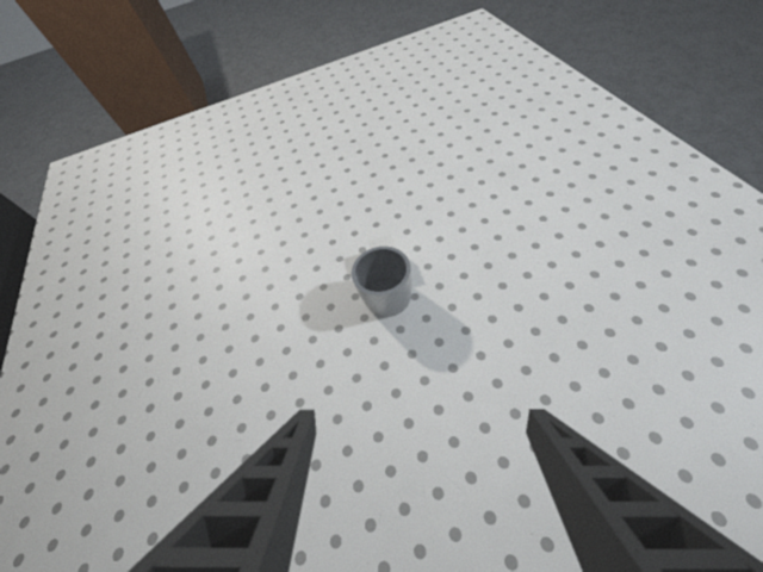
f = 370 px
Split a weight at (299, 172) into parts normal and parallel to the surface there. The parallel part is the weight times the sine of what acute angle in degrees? 0
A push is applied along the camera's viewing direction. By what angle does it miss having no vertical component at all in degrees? 56
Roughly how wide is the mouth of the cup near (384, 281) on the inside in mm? 45
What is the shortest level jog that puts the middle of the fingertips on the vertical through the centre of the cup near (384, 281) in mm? 164
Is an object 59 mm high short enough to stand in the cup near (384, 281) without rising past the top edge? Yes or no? no
